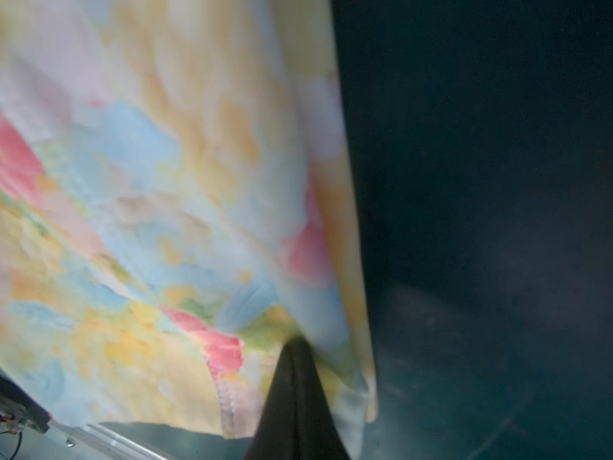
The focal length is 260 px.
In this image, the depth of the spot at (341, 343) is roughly 8.4 cm.
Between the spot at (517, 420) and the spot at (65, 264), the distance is 16.2 cm.
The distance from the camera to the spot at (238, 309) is 8.2 cm.
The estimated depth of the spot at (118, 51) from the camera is 4.2 cm.
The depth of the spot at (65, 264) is 8.6 cm.
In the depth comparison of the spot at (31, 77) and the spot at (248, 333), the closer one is the spot at (31, 77).
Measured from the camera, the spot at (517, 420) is 9.4 cm away.
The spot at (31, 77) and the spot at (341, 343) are 9.7 cm apart.
